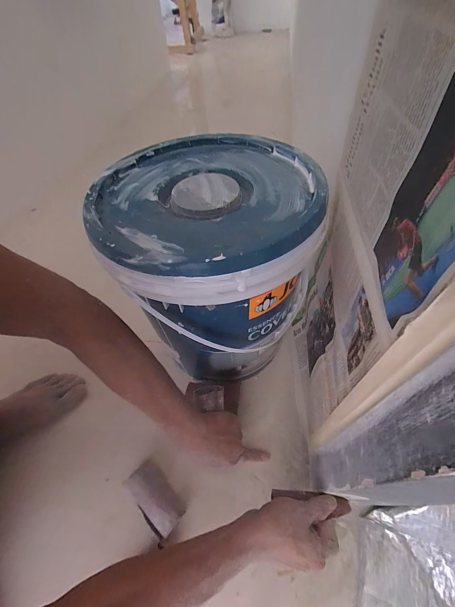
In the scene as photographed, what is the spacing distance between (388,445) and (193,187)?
349mm

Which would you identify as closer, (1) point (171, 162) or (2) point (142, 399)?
(2) point (142, 399)

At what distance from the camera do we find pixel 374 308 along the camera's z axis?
225 mm

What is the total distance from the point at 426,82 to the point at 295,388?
1.521 ft

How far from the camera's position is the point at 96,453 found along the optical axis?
495 millimetres

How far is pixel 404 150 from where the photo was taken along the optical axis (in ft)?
0.630

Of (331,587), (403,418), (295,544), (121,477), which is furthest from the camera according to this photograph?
(121,477)

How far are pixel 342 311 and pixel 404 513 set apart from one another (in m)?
0.300

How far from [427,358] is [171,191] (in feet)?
1.084

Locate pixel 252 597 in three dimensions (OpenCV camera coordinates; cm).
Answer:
(3.3, 38.9, 34.9)

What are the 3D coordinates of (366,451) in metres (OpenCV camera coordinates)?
(0.121, 0.129, 0.229)

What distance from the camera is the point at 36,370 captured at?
1.982 ft

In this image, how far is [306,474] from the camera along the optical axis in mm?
422

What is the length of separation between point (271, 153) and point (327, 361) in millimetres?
315

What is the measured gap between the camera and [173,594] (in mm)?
250

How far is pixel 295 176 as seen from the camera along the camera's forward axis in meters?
0.356

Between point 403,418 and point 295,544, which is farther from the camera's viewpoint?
point 295,544

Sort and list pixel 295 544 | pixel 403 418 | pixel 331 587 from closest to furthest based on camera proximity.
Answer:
pixel 403 418
pixel 295 544
pixel 331 587

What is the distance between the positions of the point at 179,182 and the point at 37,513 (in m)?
0.562

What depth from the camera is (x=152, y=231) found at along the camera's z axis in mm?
300

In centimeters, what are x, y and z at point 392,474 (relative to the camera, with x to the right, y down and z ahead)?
(11.5, 12.0, 18.4)

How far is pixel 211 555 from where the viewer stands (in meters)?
0.278

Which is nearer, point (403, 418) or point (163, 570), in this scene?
point (403, 418)
